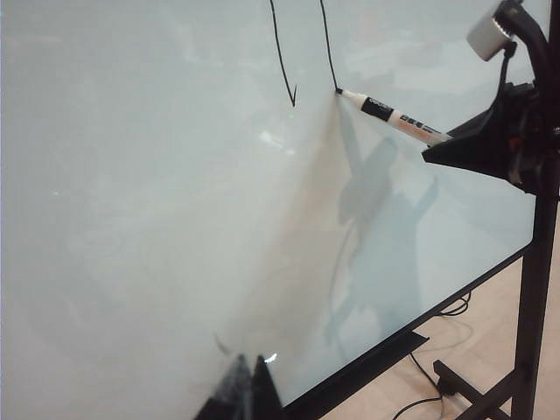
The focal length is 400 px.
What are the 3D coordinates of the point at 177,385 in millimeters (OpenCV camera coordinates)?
(-116, 183, 418)

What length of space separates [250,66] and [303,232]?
7.04 inches

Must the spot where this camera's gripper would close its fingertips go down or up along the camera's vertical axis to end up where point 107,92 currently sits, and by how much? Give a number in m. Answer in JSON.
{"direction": "up", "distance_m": 0.126}

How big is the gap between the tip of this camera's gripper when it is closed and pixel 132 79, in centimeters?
27.1

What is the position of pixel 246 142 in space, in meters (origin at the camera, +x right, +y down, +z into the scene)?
(-0.038, -0.063, 0.364)

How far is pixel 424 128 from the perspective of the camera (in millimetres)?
367

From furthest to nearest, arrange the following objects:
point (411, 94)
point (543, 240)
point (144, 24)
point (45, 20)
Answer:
point (543, 240), point (411, 94), point (144, 24), point (45, 20)

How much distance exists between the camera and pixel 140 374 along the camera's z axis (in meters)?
0.393

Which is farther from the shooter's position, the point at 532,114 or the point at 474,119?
the point at 474,119

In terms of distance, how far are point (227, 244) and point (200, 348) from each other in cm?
11.9

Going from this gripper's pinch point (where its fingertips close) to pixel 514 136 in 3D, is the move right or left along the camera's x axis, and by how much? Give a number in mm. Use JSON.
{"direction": "right", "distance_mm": 181}

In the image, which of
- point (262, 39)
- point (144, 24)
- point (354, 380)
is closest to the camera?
point (144, 24)

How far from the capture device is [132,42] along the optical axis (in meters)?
0.293

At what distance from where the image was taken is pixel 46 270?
1.045ft

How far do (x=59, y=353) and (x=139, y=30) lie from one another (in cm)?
27.7

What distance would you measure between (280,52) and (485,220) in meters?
0.411

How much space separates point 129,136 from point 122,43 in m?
0.067

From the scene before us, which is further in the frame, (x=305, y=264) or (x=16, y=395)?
(x=305, y=264)

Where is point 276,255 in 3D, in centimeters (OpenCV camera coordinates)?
(-1.1, 4.7, 42.5)

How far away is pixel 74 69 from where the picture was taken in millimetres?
281

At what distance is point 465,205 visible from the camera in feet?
1.815

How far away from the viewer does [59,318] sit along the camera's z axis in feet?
1.103

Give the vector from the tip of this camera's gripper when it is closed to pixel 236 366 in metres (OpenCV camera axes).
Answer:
(-0.048, 0.137, 0.355)

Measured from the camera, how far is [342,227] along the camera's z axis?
45.8cm

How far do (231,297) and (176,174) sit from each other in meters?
0.146

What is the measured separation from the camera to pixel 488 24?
289mm

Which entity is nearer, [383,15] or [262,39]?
[262,39]
